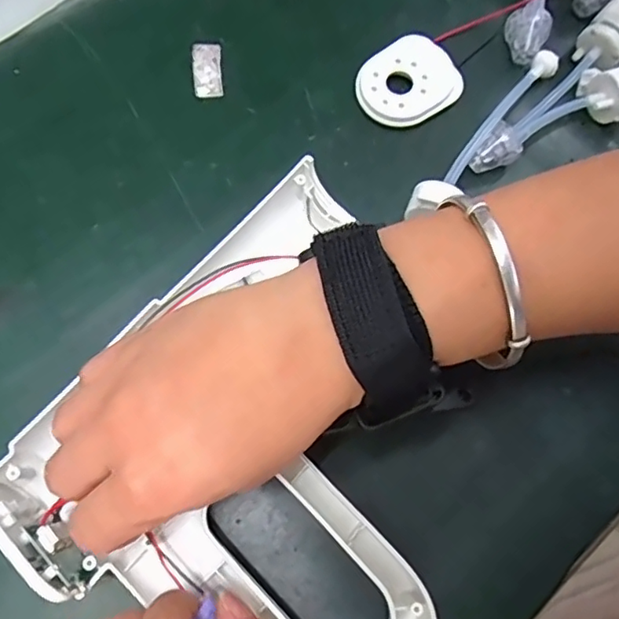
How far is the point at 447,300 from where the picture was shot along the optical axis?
182 millimetres

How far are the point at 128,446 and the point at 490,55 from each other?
0.962 feet

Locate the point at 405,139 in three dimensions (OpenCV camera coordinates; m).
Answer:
(0.054, -0.096, 0.323)

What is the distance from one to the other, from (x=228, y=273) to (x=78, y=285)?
0.305 ft

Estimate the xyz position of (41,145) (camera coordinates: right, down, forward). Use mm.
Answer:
(-147, -90, 315)

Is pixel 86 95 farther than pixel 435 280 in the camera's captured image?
Yes

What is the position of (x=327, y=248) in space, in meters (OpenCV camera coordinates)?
(0.006, -0.020, 0.188)

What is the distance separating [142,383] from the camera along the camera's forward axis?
0.182 m

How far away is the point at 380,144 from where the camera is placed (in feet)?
1.054

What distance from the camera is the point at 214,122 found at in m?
0.321

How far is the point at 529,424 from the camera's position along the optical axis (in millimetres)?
281

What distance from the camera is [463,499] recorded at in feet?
0.886

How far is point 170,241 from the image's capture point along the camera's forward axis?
11.90 inches

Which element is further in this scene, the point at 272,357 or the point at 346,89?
the point at 346,89

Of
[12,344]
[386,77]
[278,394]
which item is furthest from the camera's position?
[386,77]

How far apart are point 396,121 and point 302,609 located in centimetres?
25.3

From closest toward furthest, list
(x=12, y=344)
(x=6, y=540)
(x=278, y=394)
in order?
(x=278, y=394) → (x=6, y=540) → (x=12, y=344)

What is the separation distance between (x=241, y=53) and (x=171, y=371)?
22.5 cm

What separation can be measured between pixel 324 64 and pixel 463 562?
276 mm

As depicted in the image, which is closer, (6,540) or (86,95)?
(6,540)

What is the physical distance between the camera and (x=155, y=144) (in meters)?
0.317

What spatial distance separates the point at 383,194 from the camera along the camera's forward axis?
30.7cm

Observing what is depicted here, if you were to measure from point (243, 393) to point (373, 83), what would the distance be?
218mm
